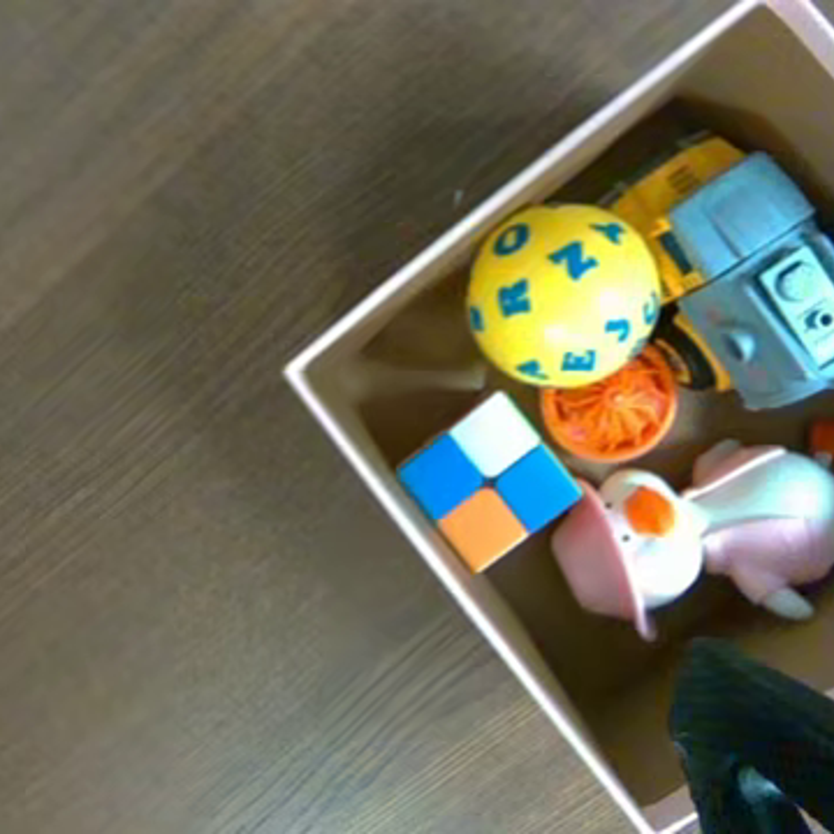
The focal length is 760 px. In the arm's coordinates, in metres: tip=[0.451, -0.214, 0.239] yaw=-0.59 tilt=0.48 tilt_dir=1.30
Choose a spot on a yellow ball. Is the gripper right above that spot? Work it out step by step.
Yellow ball: pixel (561, 293)
Where the gripper would land: (391, 526)
Gap right in the picture ≈ 0.054 m
Gap up in the picture ≈ 0.074 m
Picture right, in the arm's axes = (cos(yaw), sin(yaw)) = (cos(-0.59), sin(-0.59)) = (0.831, -0.556)
Picture up, in the arm's axes = (-sin(yaw), cos(yaw)) = (0.556, 0.831)
Move = gap right × picture right + gap up × picture up = 0.054 × (0.831, -0.556) + 0.074 × (0.556, 0.831) = (0.086, 0.031) m
Target = tip + move = (0.451, -0.214) + (0.086, 0.031) = (0.537, -0.183) m
Length of the move = √(0.086² + 0.031²) = 0.091 m
Lined up (within 0.02 m)? 0.091 ≥ 0.02, so no
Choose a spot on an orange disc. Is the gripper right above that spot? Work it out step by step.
Orange disc: pixel (608, 418)
Where the gripper would land: (391, 526)
Gap right in the picture ≈ 0.080 m
Gap up in the picture ≈ 0.035 m
Picture right, in the arm's axes = (cos(yaw), sin(yaw)) = (cos(-0.59), sin(-0.59)) = (0.831, -0.556)
Picture up, in the arm's axes = (-sin(yaw), cos(yaw)) = (0.556, 0.831)
Move = gap right × picture right + gap up × picture up = 0.080 × (0.831, -0.556) + 0.035 × (0.556, 0.831) = (0.086, -0.015) m
Target = tip + move = (0.451, -0.214) + (0.086, -0.015) = (0.537, -0.229) m
Length of the move = √(0.086² + (-0.015)²) = 0.087 m
Lined up (within 0.02 m)? 0.087 ≥ 0.02, so no
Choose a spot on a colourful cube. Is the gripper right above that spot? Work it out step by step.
Colourful cube: pixel (489, 483)
Where the gripper would land: (391, 526)
Gap right in the picture ≈ 0.034 m
Gap up in the picture ≈ 0.009 m
Picture right, in the arm's axes = (cos(yaw), sin(yaw)) = (cos(-0.59), sin(-0.59)) = (0.831, -0.556)
Picture up, in the arm's axes = (-sin(yaw), cos(yaw)) = (0.556, 0.831)
Move = gap right × picture right + gap up × picture up = 0.034 × (0.831, -0.556) + 0.009 × (0.556, 0.831) = (0.033, -0.011) m
Target = tip + move = (0.451, -0.214) + (0.033, -0.011) = (0.484, -0.225) m
Length of the move = √(0.033² + (-0.011)²) = 0.035 m
Lined up (within 0.02 m)? 0.035 ≥ 0.02, so no
